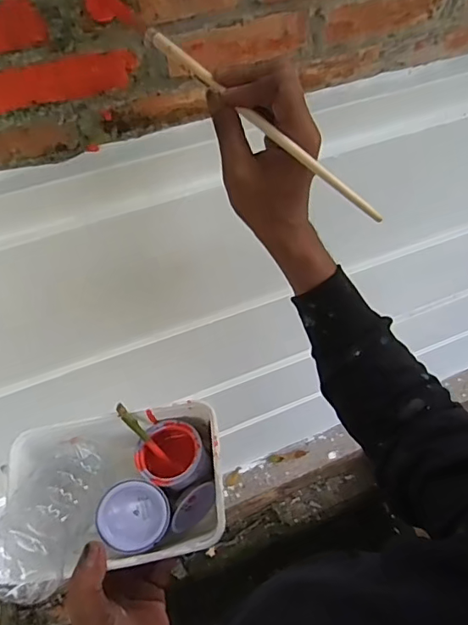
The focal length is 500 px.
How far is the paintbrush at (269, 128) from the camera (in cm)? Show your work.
Edges: (148, 31), (383, 220)
True size across the view ≈ 23.0 cm
Size in pixels = √((383 − 148)² + (220 − 31)²) = 302 px
Depth = focal length × true size ÷ size in pixels = 500 × 23.0 ÷ 302 = 38.1 cm
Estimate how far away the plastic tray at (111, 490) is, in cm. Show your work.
Edges: (0, 509), (225, 509)
True size across the view ≈ 19.1 cm
Size in pixels = 225 − 0 = 225 px
Depth = focal length × true size ÷ size in pixels = 500 × 19.1 ÷ 225 = 42.4 cm
